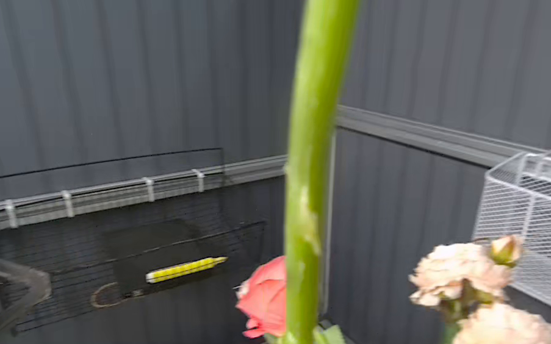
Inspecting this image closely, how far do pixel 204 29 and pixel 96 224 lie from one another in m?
0.35

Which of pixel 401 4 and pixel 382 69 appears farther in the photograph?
pixel 382 69

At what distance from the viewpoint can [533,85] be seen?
1.727 feet

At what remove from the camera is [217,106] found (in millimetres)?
754

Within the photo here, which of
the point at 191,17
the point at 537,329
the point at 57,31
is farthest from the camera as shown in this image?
the point at 191,17

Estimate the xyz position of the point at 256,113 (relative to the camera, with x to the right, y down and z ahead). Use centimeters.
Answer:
(-3.5, -9.8, 79.8)

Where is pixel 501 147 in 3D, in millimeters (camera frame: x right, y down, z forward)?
(303, -29, 550)

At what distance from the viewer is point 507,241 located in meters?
0.33

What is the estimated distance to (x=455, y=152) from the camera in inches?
23.64

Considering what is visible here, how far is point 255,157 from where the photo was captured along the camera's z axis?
81.8 centimetres

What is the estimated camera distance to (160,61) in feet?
2.25

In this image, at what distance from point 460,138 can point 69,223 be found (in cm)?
60.4

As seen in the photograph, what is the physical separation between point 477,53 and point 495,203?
0.22 meters

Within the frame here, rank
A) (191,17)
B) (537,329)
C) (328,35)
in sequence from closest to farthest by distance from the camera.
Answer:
(328,35) → (537,329) → (191,17)

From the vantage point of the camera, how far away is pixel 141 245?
2.128 ft

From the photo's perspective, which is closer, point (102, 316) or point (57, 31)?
point (57, 31)

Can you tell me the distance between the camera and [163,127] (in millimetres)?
708

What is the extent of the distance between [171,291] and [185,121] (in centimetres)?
30.7

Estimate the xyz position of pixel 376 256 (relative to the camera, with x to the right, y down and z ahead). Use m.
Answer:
(0.204, 0.162, 0.807)

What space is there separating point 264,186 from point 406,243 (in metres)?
0.30

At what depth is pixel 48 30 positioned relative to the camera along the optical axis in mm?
597

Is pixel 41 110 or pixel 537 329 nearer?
pixel 537 329

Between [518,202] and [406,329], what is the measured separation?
1.339 feet
